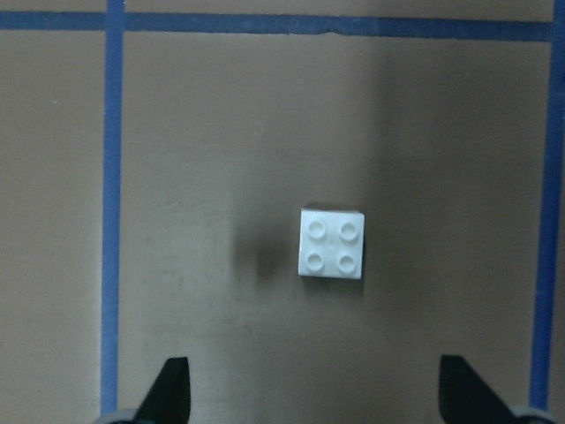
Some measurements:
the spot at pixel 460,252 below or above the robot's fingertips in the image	Above
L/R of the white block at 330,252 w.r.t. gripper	Right
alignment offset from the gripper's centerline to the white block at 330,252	0.4 inches right; 1.3 inches up
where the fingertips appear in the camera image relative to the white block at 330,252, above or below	Below
